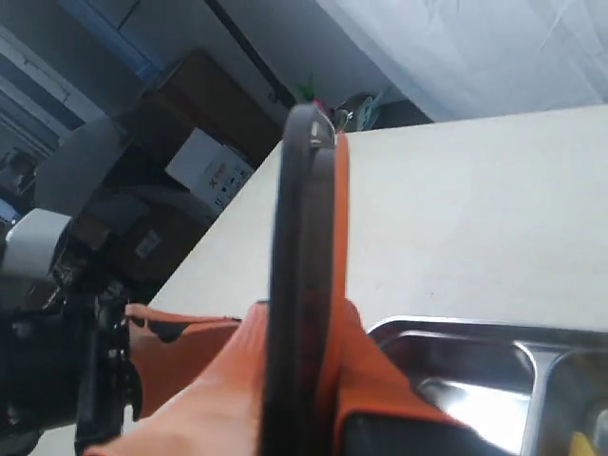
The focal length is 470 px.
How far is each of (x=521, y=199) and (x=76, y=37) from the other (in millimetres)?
2546

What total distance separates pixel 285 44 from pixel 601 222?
3.826 ft

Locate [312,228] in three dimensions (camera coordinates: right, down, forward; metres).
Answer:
(0.002, 0.003, 0.079)

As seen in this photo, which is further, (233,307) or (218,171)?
(218,171)

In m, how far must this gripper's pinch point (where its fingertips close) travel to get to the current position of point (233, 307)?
0.551

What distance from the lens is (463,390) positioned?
346mm

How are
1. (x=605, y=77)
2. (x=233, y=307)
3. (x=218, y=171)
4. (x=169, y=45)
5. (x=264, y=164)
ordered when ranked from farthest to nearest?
(x=169, y=45) → (x=218, y=171) → (x=264, y=164) → (x=233, y=307) → (x=605, y=77)

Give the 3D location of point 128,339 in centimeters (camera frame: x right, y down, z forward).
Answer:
(-9.9, 7.5, 27.0)

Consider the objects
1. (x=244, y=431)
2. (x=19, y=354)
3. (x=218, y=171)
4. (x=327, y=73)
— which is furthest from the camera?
(x=218, y=171)

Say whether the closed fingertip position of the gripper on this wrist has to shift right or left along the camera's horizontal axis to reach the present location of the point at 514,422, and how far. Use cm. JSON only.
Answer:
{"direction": "right", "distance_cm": 13.9}

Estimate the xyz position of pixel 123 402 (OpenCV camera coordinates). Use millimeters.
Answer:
(-96, 103, 252)

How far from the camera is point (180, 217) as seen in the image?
1.950 m

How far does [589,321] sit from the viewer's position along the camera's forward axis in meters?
0.320

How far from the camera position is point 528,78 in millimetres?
594

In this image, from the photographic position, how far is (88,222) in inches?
73.41

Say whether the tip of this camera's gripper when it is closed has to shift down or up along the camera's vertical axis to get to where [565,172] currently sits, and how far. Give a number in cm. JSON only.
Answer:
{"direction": "up", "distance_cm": 6.4}

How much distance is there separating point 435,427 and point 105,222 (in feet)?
6.626

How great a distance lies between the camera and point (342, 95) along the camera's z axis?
4.503 ft

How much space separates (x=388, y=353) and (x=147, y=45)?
2.092 meters

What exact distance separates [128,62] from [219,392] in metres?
2.480

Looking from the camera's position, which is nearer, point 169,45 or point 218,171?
point 218,171

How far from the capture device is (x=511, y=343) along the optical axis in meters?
0.293

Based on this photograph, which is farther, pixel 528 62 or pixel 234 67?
pixel 234 67

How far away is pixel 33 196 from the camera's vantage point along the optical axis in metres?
1.804

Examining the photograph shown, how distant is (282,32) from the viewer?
1352 mm

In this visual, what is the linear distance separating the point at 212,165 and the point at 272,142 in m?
0.349

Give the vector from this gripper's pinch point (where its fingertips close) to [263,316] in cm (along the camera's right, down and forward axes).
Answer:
(-0.8, -0.8, -1.9)
